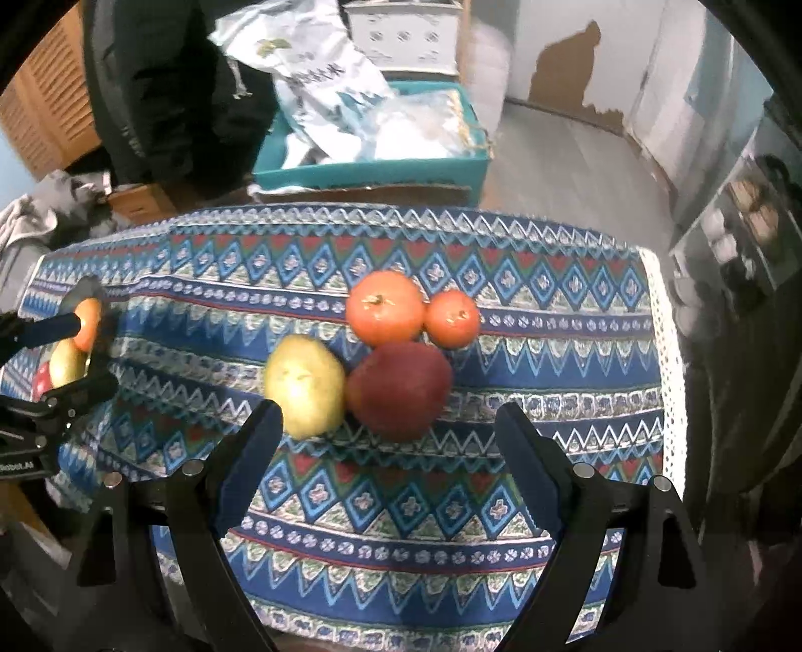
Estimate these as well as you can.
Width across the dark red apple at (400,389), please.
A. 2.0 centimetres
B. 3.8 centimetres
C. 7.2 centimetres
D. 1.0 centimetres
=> C
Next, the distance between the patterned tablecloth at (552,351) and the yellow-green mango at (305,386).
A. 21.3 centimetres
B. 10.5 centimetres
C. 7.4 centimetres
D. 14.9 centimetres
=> A
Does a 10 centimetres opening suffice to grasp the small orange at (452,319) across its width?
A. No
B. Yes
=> B
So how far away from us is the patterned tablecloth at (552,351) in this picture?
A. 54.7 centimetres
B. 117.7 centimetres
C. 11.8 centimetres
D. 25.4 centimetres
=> D
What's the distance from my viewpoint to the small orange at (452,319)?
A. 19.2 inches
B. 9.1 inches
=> B
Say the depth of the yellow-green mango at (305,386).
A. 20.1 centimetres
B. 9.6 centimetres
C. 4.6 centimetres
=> A
